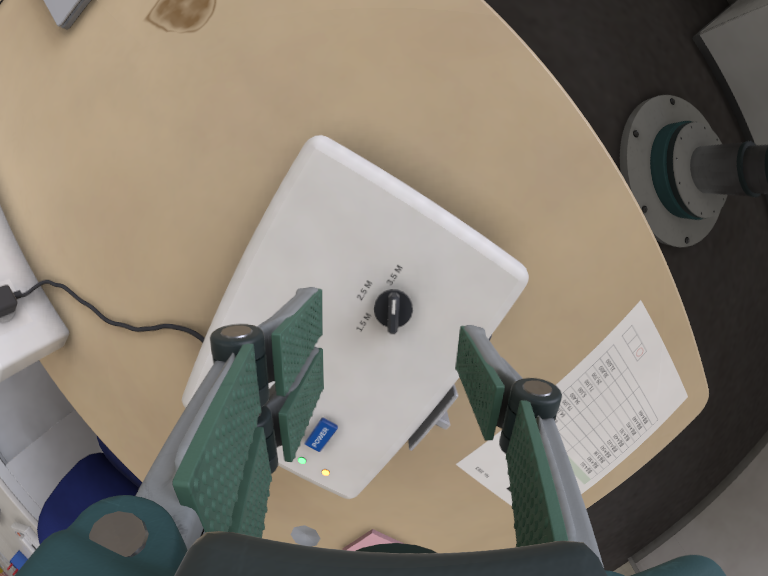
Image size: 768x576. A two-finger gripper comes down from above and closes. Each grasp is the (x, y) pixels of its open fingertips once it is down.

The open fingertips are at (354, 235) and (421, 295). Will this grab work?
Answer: No

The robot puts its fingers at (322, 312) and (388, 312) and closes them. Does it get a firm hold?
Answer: No

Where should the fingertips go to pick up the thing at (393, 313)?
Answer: [[359, 309], [427, 308]]

